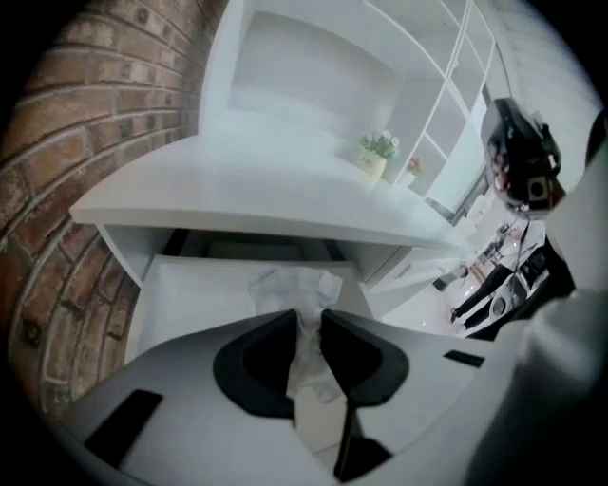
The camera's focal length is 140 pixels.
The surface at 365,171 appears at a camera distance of 20.3 inches.
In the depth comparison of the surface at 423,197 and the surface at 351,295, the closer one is the surface at 351,295.
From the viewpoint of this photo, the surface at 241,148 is 8.5 inches away.
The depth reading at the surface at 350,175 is 12.2 inches.
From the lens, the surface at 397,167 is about 19.5 inches away.
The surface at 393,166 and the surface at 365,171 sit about 5.4 inches from each other.
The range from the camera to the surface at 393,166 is 20.0 inches.
